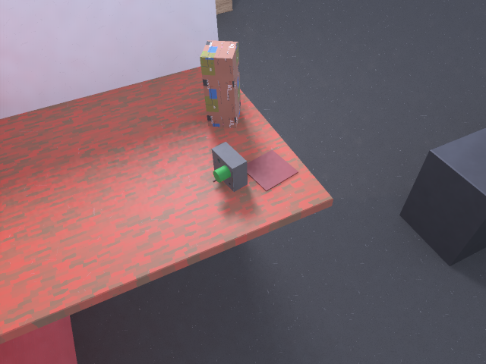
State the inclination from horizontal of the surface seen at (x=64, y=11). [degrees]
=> 90
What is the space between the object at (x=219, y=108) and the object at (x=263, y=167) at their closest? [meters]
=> 0.136
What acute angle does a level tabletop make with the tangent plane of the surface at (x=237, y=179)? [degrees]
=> 90
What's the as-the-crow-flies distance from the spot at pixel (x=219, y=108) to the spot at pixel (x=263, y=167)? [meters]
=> 0.215
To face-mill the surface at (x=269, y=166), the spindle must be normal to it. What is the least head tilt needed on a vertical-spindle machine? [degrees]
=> 0
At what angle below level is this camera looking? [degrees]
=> 47
